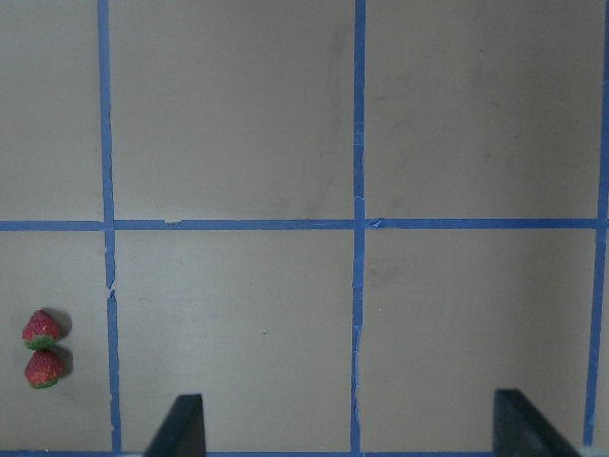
Q1. Find: distance between gripper tips and the strawberry seen at (42, 333). Give it in metres. Round it. Digits only.
A1. 0.39

